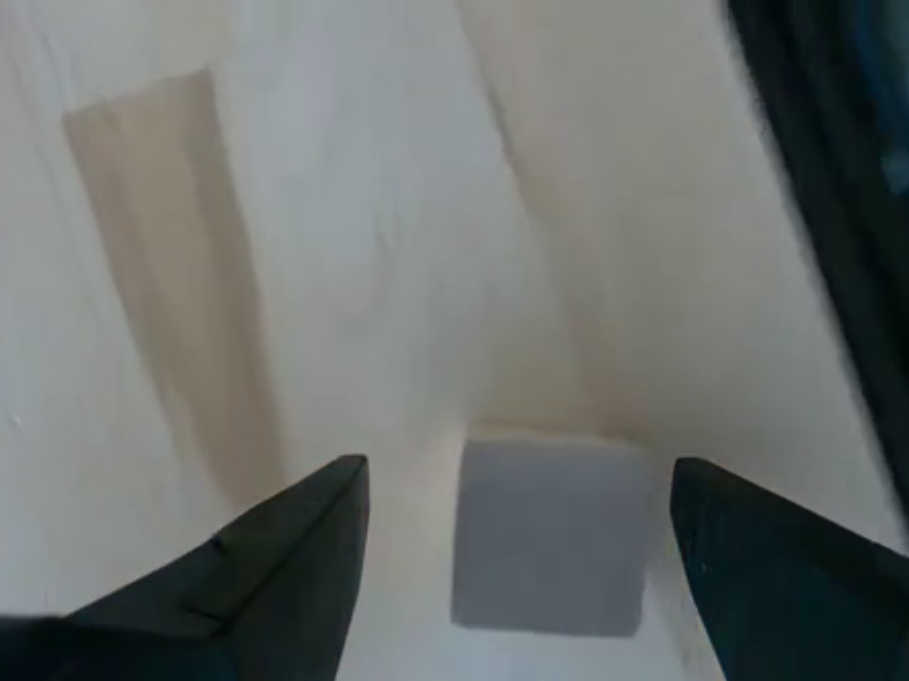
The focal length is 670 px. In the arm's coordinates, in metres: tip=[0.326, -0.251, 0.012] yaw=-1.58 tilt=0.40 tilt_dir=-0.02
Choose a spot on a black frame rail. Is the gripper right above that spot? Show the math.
Black frame rail: pixel (879, 267)
Where the gripper would land: (533, 491)
Offset right in the image ~ 0.076 m
Offset up in the image ~ 0.043 m
Image right, in the arm's axes = (cos(yaw), sin(yaw)) = (cos(-1.58), sin(-1.58)) = (-0.009, -1.000)
Image up, in the arm's axes = (-sin(yaw), cos(yaw)) = (1.000, -0.009)
Move = offset right * image right + offset up * image up = 0.076 * (-0.009, -1.000) + 0.043 * (1.000, -0.009) = (0.042, -0.076) m
New position = tip + move = (0.326, -0.251) + (0.042, -0.076) = (0.368, -0.327) m
Length of the move = sqrt(0.042**2 + (-0.076)**2) = 0.087 m
Lined up (within 0.02 m)? 0.087 >= 0.02, so no
